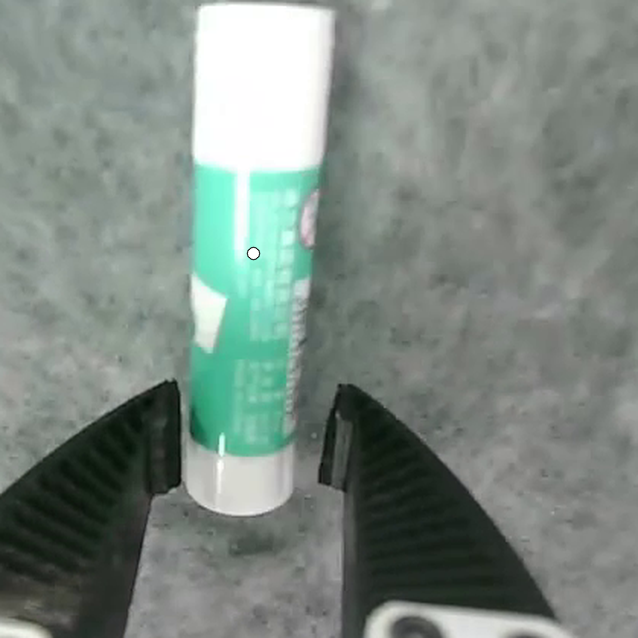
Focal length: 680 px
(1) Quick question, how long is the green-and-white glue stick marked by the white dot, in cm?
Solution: 8.0
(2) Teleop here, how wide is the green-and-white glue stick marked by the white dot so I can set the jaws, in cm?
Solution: 1.9
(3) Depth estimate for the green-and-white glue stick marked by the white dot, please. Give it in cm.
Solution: 10.1
